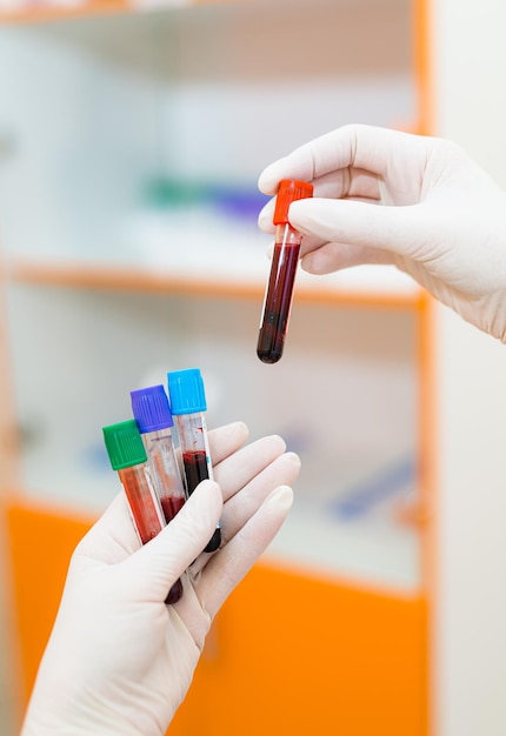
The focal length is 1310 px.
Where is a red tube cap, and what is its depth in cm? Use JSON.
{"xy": [288, 198], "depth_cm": 59.4}
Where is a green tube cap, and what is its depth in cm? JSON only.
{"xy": [124, 445], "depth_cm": 54.5}
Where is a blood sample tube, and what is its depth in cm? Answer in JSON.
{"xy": [280, 273], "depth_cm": 58.7}
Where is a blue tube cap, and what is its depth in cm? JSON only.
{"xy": [151, 408], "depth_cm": 55.4}
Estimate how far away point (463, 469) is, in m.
0.775
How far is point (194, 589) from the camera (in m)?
0.582
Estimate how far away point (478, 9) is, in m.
0.718
